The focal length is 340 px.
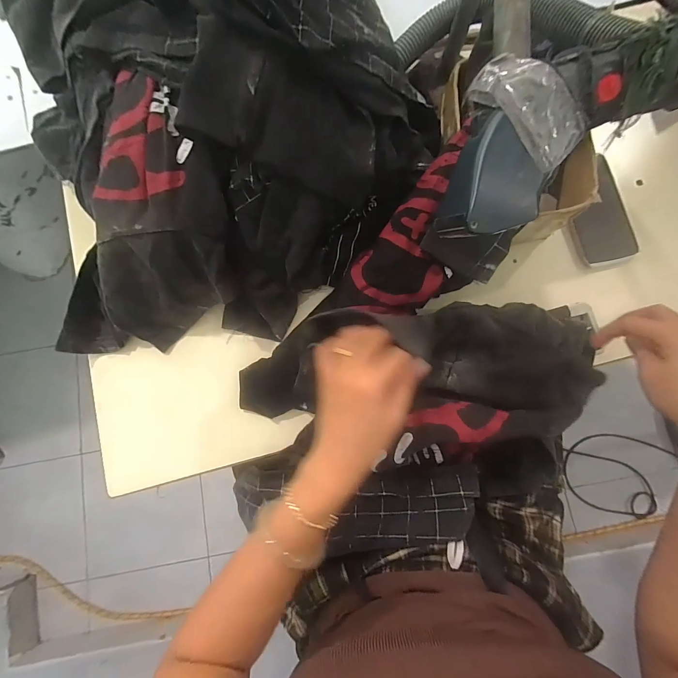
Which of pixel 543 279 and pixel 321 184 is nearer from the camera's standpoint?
pixel 321 184

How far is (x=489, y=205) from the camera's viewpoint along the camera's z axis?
0.689 feet

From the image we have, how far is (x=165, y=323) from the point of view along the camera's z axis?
0.45 metres

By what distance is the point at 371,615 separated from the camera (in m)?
0.32

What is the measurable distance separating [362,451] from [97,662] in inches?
51.45

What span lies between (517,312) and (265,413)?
34.3cm

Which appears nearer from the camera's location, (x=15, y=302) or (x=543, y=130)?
(x=543, y=130)

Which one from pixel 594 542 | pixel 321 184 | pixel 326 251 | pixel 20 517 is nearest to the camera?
pixel 321 184

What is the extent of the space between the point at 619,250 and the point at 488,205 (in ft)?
1.32

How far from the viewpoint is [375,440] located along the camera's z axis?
0.951ft

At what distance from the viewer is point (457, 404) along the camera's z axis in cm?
37.7

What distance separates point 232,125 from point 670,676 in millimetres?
594

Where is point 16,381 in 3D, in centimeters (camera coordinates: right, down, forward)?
(-122.4, 16.3, 127.4)

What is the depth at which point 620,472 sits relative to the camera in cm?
106.8

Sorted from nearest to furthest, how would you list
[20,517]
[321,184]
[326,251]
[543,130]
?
[543,130], [321,184], [326,251], [20,517]

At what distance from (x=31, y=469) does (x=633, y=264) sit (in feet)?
6.12

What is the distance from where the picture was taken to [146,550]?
1049 mm

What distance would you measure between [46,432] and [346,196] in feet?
5.24

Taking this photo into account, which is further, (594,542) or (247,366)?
(594,542)

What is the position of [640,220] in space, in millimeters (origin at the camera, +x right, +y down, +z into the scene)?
(432, -170, 481)

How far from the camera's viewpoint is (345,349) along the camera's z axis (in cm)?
30.6

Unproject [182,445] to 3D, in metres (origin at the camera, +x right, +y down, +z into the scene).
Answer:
(-0.217, 0.147, 0.465)

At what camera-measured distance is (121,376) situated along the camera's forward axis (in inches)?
18.19
